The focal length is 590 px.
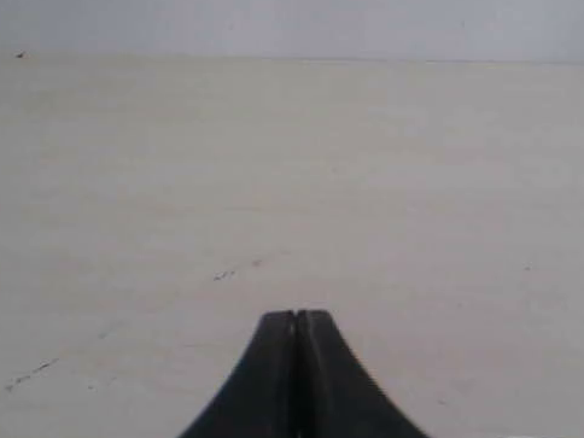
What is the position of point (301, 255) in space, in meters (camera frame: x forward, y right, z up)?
(0.399, 0.006, -0.024)

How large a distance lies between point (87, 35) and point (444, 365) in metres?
0.508

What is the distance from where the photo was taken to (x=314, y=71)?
2.096ft

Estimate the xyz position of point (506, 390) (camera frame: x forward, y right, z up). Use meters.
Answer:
(0.319, 0.113, -0.090)

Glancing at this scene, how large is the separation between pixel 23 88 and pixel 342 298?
1.326 feet

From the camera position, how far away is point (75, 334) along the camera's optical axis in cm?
33.8

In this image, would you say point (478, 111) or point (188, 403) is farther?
point (478, 111)

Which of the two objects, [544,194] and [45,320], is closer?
[45,320]

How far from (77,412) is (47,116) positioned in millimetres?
325

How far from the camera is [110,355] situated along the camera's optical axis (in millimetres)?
328

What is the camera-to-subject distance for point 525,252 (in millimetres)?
409

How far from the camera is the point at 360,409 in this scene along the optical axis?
81mm

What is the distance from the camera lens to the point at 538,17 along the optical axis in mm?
648

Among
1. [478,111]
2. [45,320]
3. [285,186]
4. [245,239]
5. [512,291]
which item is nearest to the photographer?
[45,320]

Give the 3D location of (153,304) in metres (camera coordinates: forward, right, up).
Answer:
(0.358, -0.083, -0.051)

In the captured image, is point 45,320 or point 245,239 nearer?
point 45,320

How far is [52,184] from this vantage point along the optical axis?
45.4 centimetres

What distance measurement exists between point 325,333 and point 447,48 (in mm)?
623

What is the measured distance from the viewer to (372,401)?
0.083 m

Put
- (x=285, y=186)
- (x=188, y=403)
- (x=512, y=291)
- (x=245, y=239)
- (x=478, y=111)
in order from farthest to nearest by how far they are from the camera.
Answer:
1. (x=478, y=111)
2. (x=285, y=186)
3. (x=245, y=239)
4. (x=512, y=291)
5. (x=188, y=403)

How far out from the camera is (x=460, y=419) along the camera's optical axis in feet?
0.998

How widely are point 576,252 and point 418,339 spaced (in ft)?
0.482

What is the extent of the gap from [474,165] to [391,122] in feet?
0.308
